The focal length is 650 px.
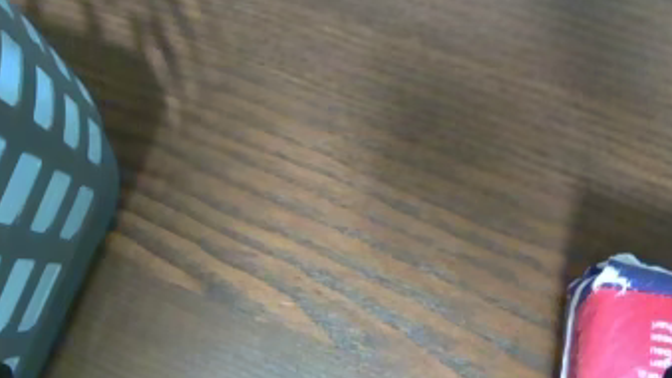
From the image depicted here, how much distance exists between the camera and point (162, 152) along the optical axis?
0.995ft

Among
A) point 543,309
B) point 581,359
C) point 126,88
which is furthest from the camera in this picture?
point 126,88

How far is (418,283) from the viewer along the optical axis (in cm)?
27.9

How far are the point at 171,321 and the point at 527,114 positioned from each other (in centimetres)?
18.3

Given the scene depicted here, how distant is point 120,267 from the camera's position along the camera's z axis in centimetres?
29.3

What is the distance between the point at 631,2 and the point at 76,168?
0.827 ft

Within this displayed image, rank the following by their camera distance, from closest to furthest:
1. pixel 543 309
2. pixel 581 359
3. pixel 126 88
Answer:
pixel 581 359 < pixel 543 309 < pixel 126 88

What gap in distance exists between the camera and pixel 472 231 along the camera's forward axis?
0.281 meters

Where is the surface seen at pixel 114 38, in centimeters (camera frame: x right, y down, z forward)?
(-11.1, -7.5, 31.9)

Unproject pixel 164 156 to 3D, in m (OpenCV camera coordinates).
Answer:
(-0.081, -0.015, 0.303)

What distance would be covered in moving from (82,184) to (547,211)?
7.52 inches

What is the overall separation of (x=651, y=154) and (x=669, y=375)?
0.696 feet

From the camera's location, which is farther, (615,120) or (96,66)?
(96,66)

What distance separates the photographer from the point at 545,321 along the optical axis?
0.270 meters

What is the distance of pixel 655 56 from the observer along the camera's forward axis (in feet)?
0.950

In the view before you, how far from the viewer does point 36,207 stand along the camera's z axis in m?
0.214

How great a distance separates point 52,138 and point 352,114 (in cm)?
13.4

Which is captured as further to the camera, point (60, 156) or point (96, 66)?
point (96, 66)

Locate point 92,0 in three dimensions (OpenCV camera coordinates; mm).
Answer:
(-124, -96, 325)

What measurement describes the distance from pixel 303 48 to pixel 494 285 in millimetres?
140

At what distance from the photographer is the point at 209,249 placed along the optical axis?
29.1cm

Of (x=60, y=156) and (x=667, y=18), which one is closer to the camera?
(x=60, y=156)

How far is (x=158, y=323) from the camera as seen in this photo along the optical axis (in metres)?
0.286
